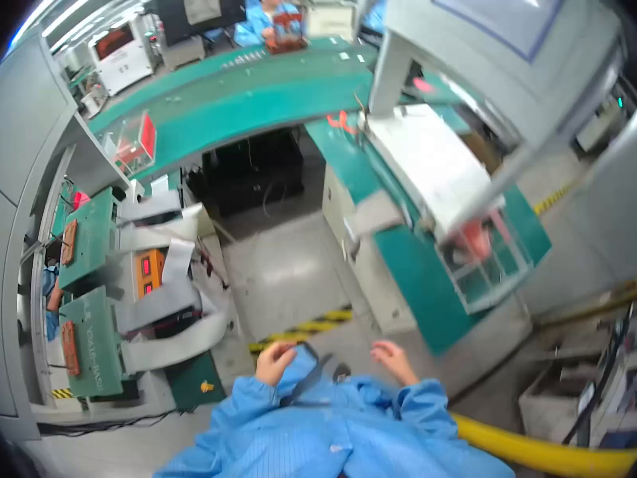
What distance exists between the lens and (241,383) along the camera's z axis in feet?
1.184

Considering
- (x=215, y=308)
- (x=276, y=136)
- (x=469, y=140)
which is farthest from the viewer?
(x=276, y=136)

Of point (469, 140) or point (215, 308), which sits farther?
point (469, 140)

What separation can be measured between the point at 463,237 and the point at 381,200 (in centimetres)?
30.6

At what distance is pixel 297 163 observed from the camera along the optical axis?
4.958 feet

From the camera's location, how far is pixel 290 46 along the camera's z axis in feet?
3.983

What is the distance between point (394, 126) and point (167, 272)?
982mm

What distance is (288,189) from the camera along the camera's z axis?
154.8 cm

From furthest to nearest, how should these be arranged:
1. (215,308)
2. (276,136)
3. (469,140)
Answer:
(276,136) → (469,140) → (215,308)

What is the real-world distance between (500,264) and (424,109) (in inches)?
30.64

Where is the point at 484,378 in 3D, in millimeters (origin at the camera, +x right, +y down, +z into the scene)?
(987, 828, 1029)

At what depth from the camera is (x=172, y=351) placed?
55.6 cm

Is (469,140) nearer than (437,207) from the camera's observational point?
No

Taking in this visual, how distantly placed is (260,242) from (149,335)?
1028 mm

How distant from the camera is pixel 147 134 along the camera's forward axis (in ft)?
2.653

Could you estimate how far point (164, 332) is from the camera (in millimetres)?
579

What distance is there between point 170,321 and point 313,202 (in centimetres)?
126.8

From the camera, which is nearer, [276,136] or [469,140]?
[469,140]

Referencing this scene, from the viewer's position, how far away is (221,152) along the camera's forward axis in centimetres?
140.0

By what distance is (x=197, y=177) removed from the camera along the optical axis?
4.932 feet

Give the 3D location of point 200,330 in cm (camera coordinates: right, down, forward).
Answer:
(-35.9, 27.1, 63.9)

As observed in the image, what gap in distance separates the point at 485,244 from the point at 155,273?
1053 mm

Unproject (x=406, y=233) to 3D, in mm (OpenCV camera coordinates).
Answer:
(288, -18, 766)
